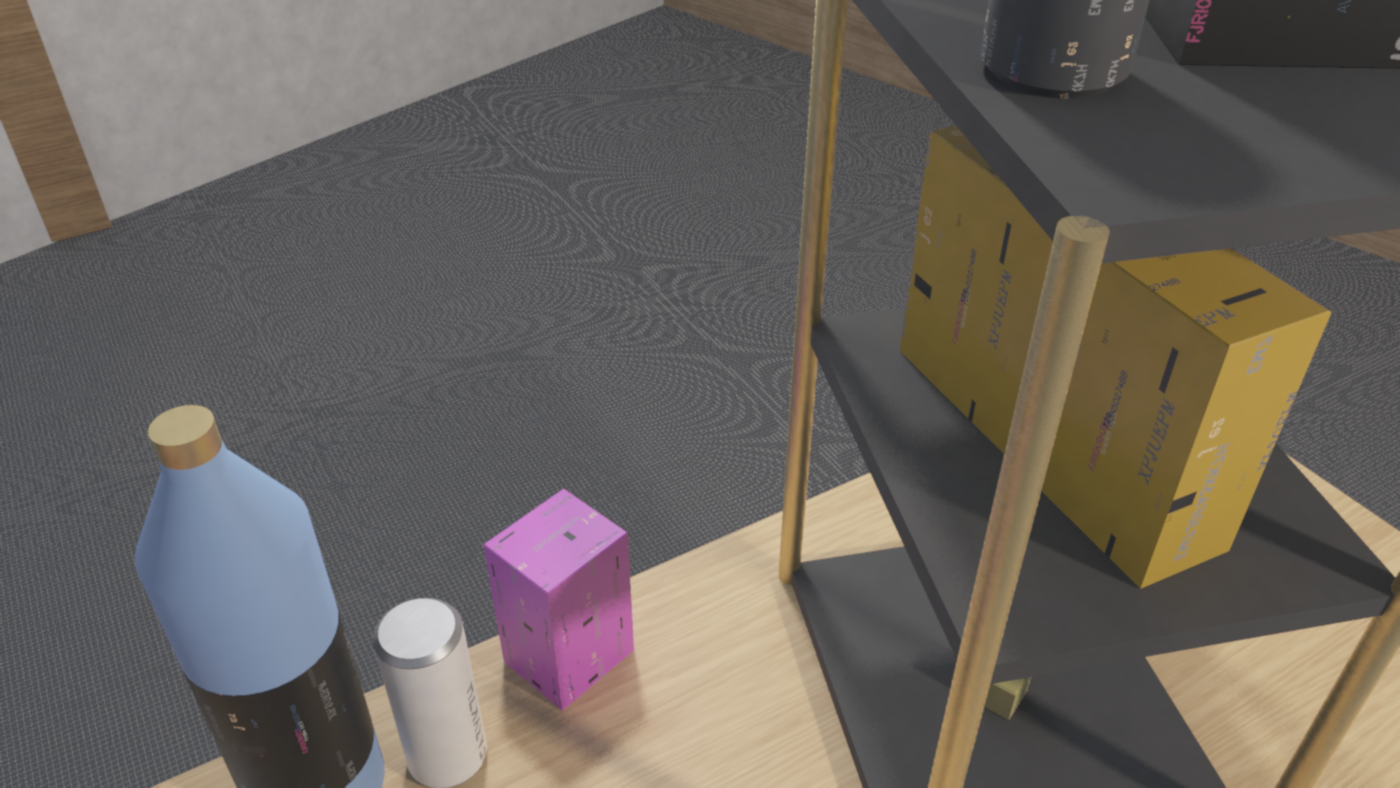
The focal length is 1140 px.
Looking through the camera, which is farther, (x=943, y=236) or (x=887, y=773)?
(x=887, y=773)

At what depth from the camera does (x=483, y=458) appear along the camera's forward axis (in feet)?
7.53

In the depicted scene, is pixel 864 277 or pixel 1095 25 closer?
pixel 1095 25

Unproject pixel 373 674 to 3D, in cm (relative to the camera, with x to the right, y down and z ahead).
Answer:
(-54.0, 46.4, 188.8)

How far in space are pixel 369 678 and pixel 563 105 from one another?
7.069ft

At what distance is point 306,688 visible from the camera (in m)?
0.64

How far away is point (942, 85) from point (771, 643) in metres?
0.48

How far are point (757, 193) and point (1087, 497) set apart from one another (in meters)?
2.62

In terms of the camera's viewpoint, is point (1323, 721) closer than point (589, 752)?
Yes

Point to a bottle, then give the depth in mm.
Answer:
(252, 615), 587 mm

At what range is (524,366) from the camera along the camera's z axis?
8.295ft

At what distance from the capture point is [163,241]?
292.9 cm

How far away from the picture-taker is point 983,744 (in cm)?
75.8

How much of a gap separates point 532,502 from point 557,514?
1453 millimetres

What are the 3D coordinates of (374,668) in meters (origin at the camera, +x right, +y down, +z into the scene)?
(-0.541, 0.456, 1.898)

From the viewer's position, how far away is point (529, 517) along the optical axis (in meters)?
0.77

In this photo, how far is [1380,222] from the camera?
1.312 ft

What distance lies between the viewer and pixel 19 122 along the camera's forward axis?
2730 mm
